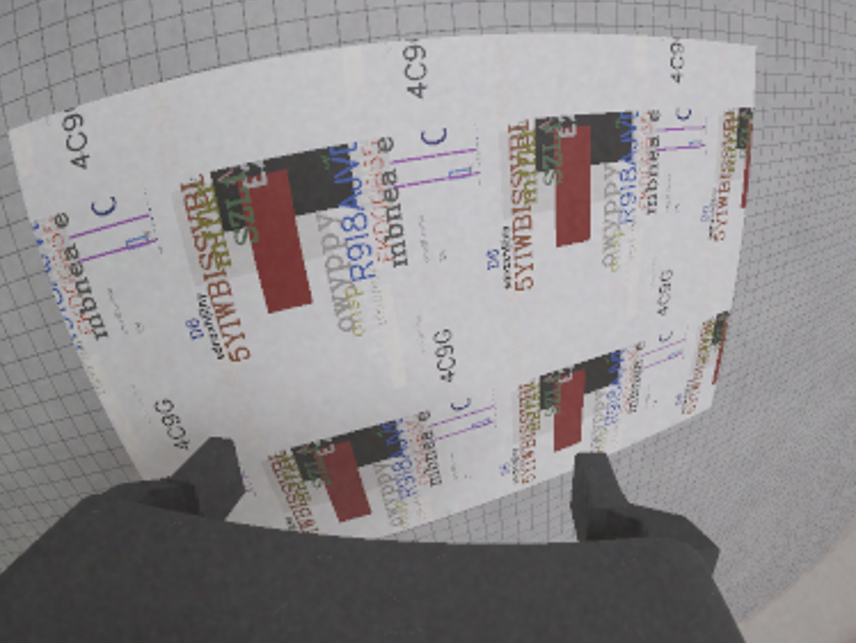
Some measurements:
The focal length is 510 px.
For a student exercise: find the displacement, in the gripper frame, from the fingertips to pixel (191, 229). Give it in inches. Digits only. Use signs: + is left and up and forward. Answer: (+2.6, +2.9, +0.5)
Range to the sheet of paper seen at (401, 262) in inches? Digits only. Answer: 6.9
how far ahead of the gripper tips is pixel (408, 502) along its axis
Give it in inches. Digits only. Answer: 2.7
vertical offset, wrist-cam image, gripper line to the sheet of paper seen at (401, 262)
Give it in inches. Digits only. Positive means up. Answer: +2.3
How close are the fingertips to pixel (786, 358), distance-wise in inches? Digits only. Answer: 11.4
